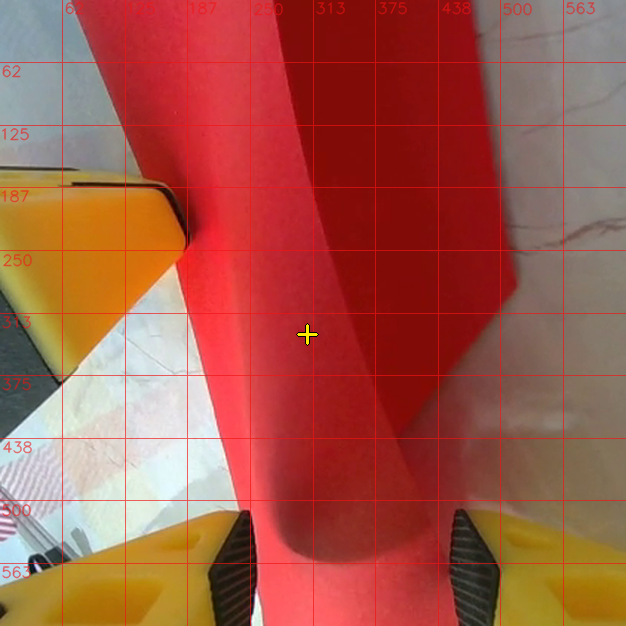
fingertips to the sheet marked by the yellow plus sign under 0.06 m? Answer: yes
